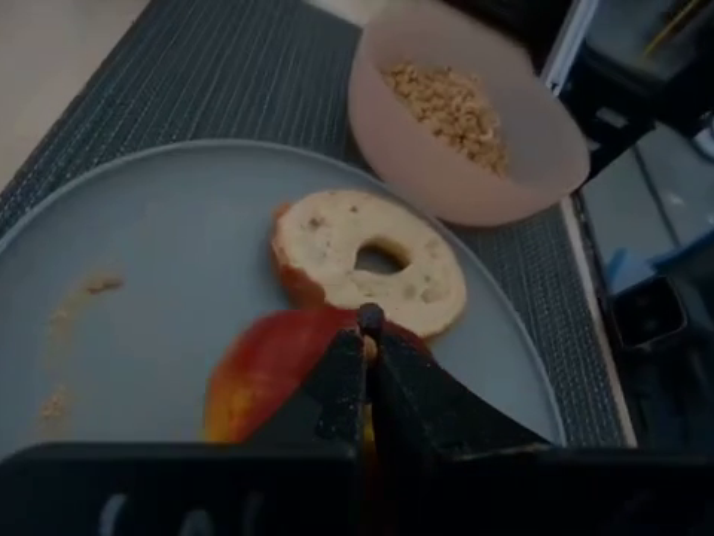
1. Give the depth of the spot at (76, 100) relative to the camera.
Looking through the camera, the spot at (76, 100) is about 25.7 centimetres away.
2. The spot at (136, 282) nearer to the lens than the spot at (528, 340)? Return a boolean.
true
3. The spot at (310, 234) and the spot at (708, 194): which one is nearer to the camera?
Of the spot at (310, 234) and the spot at (708, 194), the one in front from the camera's view is the spot at (310, 234).
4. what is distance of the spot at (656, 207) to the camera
The distance from the camera to the spot at (656, 207) comes out to 250.0 centimetres.
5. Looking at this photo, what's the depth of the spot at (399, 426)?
The scene depth at the spot at (399, 426) is 7.7 centimetres.
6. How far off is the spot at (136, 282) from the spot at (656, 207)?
Measured point to point, the spot at (656, 207) and the spot at (136, 282) are 281.1 centimetres apart.
